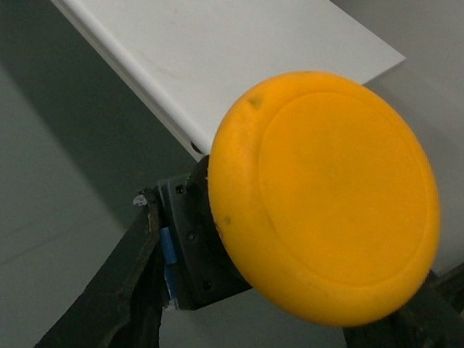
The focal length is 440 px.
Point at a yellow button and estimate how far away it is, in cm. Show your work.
Location: (324, 198)
Edges: (276, 78), (372, 320)
Size in pixels = √((372 - 276)² + (320 - 78)²) = 260 px
True size ≈ 3.8 cm
Depth = focal length · true size / size in pixels = 440 · 3.8 / 260 = 6.4 cm
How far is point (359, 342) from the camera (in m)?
0.078
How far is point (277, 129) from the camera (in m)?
0.063
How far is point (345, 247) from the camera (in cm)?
6.1
